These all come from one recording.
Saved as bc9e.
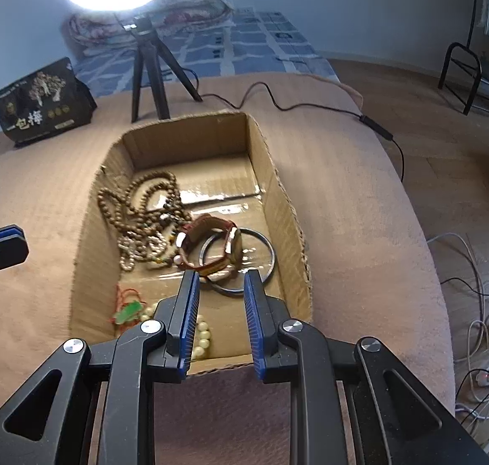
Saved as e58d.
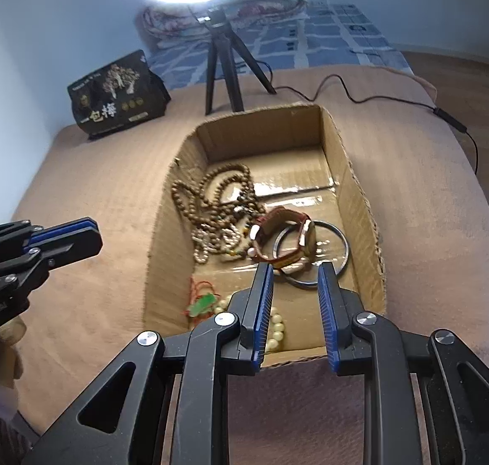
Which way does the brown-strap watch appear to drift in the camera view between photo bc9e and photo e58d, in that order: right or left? right
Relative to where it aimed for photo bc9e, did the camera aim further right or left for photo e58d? left
